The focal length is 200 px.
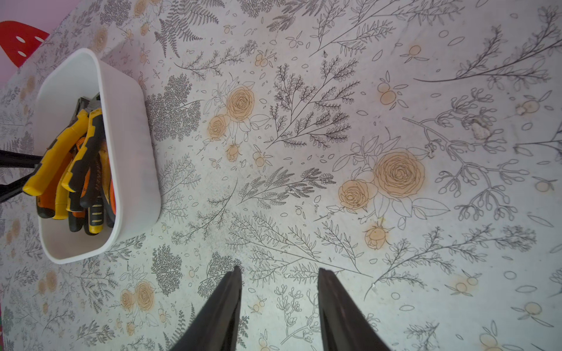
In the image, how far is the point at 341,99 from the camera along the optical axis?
0.637 ft

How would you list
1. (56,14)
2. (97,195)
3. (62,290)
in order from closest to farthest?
(97,195)
(62,290)
(56,14)

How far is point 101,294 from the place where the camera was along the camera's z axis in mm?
323

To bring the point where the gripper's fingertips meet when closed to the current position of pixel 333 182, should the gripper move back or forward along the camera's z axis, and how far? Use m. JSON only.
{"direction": "forward", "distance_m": 0.099}

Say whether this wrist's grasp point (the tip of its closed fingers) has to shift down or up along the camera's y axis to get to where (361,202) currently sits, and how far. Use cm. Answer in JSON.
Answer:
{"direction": "up", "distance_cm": 2.4}

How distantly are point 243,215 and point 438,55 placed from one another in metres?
0.23

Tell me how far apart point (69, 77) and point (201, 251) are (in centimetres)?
30.1

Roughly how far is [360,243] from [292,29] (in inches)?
8.54

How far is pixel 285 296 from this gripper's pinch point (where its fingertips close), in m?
0.13

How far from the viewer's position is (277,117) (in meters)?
0.22

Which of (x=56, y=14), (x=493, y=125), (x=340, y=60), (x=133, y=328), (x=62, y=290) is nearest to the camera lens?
(x=493, y=125)

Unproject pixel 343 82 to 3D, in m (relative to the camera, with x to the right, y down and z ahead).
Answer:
(0.066, -0.082, 0.194)

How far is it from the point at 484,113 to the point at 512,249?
0.315ft

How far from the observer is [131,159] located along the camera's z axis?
0.25 m

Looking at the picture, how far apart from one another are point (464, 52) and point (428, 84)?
3.2cm

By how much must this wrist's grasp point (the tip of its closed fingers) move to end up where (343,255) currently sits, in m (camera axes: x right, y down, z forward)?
(0.063, 0.023, 0.092)

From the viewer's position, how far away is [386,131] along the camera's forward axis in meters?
0.18

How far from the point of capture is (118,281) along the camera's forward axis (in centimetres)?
31.0

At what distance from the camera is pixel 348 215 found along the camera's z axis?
18.7 cm

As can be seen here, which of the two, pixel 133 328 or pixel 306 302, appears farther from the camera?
pixel 133 328

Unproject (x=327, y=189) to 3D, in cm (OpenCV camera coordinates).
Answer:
(5.1, 1.6, 19.5)

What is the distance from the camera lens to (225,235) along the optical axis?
0.784 ft

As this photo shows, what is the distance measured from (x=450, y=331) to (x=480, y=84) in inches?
7.18

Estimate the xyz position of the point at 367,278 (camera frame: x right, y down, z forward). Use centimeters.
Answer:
(8.2, 9.0, 17.9)

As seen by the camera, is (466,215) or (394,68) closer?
(466,215)

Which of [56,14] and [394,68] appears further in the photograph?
[56,14]

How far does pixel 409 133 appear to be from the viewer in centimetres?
17.1
